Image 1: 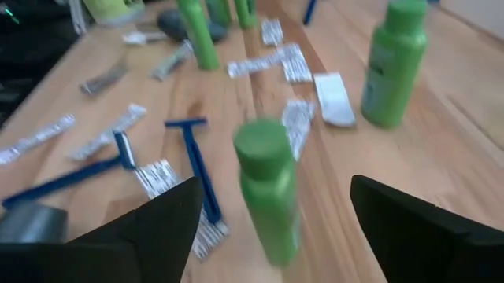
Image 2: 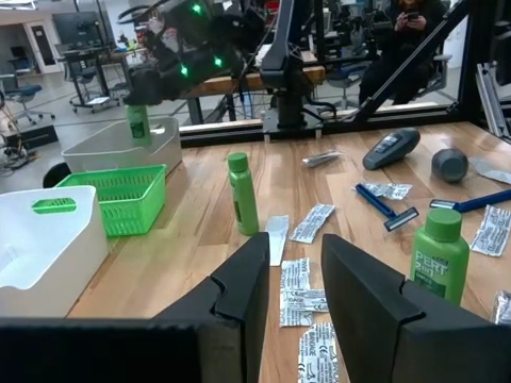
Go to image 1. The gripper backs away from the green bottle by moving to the left.
